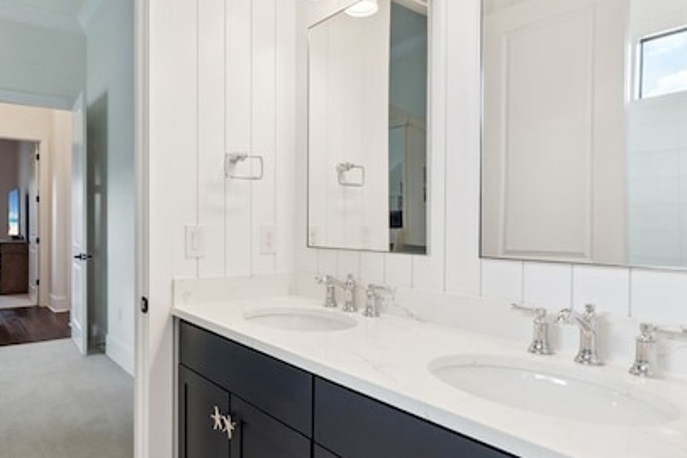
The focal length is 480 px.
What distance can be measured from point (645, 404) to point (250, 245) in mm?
1361

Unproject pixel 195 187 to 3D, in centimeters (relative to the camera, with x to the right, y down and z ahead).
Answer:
(-56, -16, 175)

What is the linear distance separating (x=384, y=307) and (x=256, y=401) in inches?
22.9

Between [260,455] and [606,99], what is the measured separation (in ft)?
4.07

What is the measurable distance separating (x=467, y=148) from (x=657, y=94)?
0.46 meters

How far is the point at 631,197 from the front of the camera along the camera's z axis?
1173 mm

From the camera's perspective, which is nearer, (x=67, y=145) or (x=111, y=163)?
(x=111, y=163)

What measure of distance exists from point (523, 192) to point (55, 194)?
6.10 meters

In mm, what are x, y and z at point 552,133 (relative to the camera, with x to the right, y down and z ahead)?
(526, -246, 1307)

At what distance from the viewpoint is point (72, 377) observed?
3.36 meters

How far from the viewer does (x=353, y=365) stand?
3.42 feet

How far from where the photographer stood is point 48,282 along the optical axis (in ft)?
20.3

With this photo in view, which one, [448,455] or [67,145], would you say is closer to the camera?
[448,455]

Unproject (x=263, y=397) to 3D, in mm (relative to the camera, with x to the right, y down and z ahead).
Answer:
(-217, 449, 1245)

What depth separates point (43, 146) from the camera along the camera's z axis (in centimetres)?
614

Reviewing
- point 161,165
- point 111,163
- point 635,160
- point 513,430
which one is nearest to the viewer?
point 513,430

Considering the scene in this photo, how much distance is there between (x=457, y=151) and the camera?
4.85 feet

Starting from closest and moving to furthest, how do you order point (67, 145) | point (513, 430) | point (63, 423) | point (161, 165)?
point (513, 430) → point (161, 165) → point (63, 423) → point (67, 145)

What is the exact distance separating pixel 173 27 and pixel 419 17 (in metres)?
0.87

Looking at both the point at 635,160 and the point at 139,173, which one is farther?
the point at 139,173

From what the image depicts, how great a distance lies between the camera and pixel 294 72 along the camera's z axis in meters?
2.05

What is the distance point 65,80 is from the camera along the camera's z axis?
439 cm

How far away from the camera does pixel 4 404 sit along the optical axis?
281 cm
